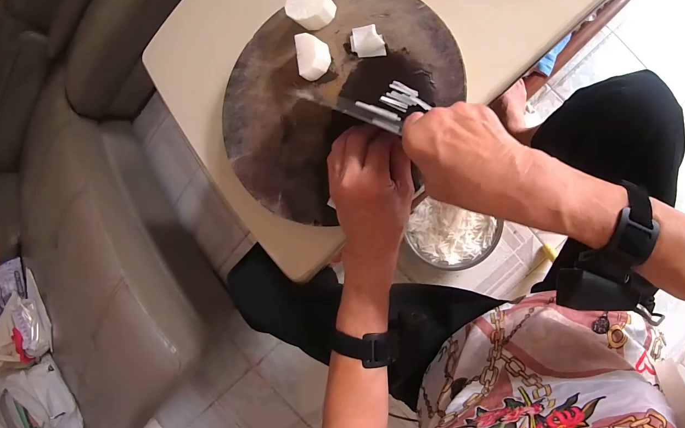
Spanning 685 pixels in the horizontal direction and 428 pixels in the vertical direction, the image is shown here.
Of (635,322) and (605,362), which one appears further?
(635,322)

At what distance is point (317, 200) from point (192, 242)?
826 mm

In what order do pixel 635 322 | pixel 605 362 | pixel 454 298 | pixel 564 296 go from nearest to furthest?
pixel 564 296
pixel 605 362
pixel 635 322
pixel 454 298

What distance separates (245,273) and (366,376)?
24.0cm

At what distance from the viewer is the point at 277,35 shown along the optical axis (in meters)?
0.402

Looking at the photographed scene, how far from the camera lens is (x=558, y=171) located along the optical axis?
0.189 metres

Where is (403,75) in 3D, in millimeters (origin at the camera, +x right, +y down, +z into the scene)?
(63, -153, 346)

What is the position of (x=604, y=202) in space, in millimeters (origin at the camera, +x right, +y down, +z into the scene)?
(170, -9, 173)

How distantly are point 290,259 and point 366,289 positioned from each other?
0.158 metres

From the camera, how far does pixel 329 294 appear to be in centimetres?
43.5

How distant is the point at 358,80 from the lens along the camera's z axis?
1.198 feet

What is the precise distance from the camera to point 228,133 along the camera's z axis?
0.429 meters

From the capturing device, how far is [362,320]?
319 mm

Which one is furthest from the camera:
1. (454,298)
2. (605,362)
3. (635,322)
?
(454,298)

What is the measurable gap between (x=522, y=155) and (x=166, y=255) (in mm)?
989

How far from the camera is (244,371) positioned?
3.541ft

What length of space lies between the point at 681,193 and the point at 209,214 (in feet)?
4.943

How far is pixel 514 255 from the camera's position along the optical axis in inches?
30.51

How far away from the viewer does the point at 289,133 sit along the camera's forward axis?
395 millimetres

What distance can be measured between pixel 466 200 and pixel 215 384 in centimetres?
128.9

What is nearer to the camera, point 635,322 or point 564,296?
point 564,296

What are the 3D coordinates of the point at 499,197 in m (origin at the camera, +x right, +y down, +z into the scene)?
(0.101, -0.011, 0.202)
